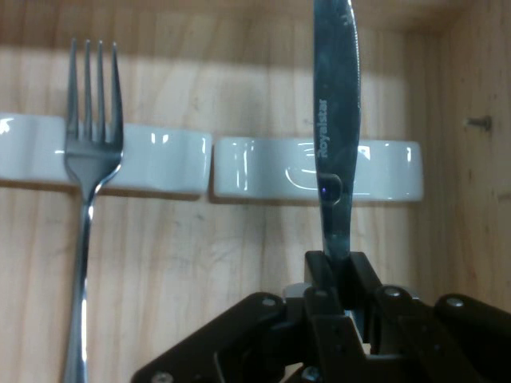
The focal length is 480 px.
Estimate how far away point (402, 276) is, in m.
0.267
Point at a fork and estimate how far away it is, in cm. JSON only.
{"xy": [89, 159], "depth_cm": 24.2}
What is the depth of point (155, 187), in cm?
24.8
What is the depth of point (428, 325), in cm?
11.3
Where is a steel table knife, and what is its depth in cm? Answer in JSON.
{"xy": [335, 120], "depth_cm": 16.6}
